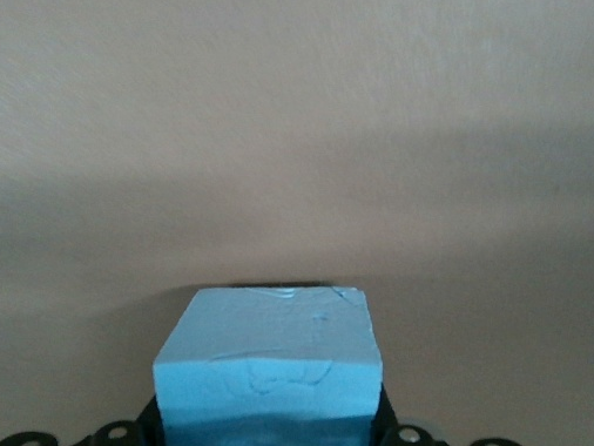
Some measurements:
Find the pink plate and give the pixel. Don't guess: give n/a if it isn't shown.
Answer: n/a
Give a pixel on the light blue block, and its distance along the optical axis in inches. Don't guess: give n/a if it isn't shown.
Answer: column 268, row 364, 4.5 in
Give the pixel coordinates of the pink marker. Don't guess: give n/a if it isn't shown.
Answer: n/a
